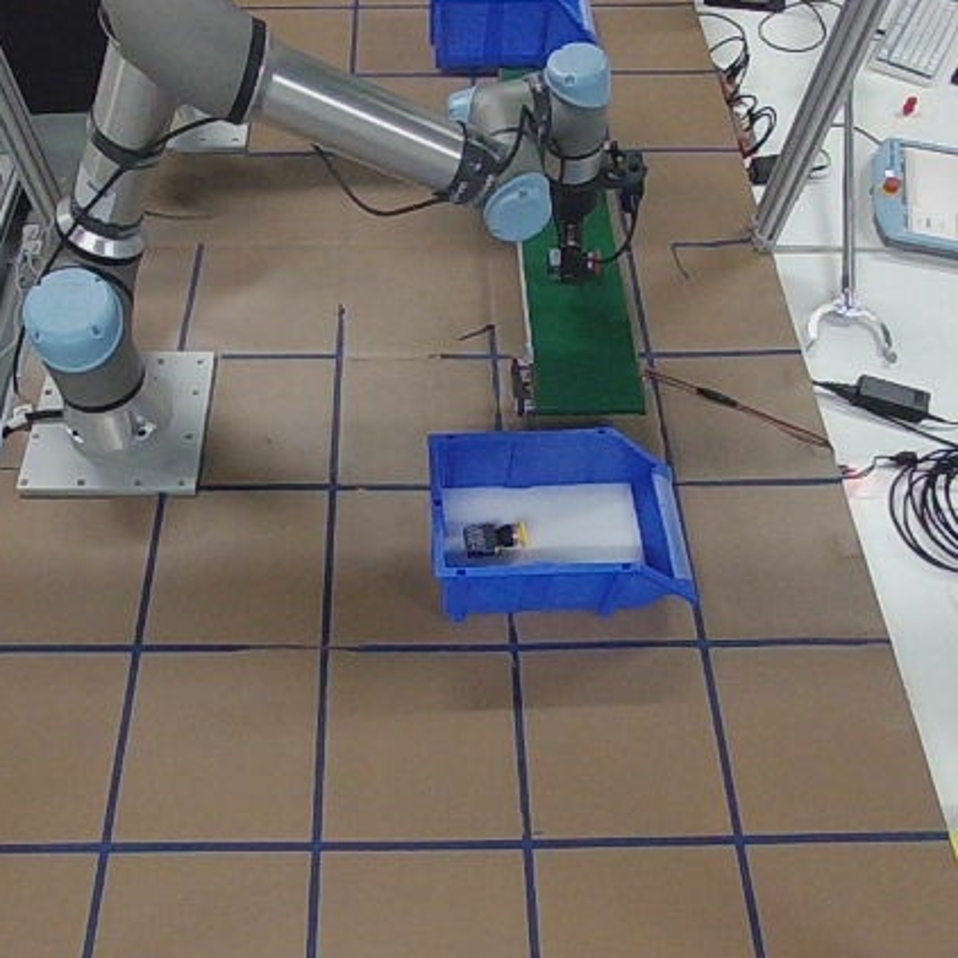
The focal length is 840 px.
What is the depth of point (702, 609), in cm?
108.3
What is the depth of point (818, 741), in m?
0.995
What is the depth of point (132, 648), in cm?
106.3
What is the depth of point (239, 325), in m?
1.334
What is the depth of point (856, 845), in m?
0.937
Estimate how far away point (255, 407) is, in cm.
125.5
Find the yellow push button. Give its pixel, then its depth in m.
(480, 539), 1.073 m
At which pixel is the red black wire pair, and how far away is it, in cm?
(698, 389), 126.0 cm
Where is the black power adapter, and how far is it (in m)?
(904, 400), 1.315 m
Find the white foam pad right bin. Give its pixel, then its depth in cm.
(568, 525), 111.2 cm
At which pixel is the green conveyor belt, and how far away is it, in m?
(582, 334), 1.233 m
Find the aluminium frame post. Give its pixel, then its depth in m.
(852, 39), 1.097 m
